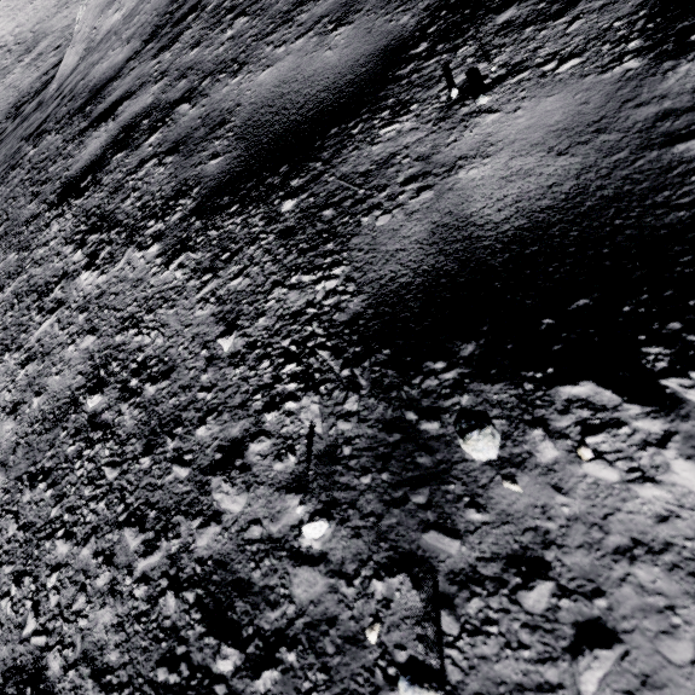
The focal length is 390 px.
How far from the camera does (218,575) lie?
2.53 ft

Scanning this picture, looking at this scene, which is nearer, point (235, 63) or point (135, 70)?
point (235, 63)

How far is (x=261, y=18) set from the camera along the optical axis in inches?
97.1

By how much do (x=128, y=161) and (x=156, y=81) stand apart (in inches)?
44.8

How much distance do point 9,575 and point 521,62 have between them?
207 centimetres

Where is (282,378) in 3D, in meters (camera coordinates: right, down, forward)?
(-0.16, 0.08, 0.94)

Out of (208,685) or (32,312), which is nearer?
(208,685)

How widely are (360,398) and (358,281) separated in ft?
1.04

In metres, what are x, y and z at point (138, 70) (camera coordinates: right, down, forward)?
(-1.93, -2.55, 3.62)

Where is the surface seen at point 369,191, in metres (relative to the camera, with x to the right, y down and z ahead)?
(0.06, -0.44, 1.12)

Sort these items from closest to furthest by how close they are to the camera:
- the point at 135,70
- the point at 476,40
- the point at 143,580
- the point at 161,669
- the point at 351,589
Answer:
the point at 351,589 → the point at 161,669 → the point at 143,580 → the point at 476,40 → the point at 135,70

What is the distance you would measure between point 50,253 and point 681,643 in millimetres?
3106

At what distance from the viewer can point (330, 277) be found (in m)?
1.02

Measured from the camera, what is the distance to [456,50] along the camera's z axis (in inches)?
49.2

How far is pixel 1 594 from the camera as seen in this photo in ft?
3.60

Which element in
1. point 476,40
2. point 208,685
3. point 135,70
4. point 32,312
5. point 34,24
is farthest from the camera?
point 34,24

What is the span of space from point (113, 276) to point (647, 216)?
1.90m

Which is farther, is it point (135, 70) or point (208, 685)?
point (135, 70)

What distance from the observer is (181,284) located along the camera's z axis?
1.39 metres

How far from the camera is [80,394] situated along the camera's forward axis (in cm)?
142

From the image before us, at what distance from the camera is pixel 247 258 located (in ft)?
4.11

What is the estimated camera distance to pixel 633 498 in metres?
0.49

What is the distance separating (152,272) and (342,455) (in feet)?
4.01
